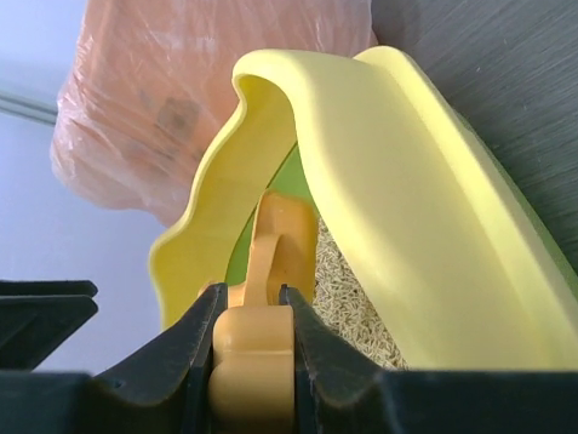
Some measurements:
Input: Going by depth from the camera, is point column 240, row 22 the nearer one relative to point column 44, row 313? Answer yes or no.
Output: no
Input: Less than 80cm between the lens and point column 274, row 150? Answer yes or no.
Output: yes
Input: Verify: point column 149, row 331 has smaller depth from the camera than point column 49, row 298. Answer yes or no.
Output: no
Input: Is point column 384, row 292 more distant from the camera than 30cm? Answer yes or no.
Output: no
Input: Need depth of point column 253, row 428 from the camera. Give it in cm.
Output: The distance from the camera to point column 253, row 428 is 10.7cm.
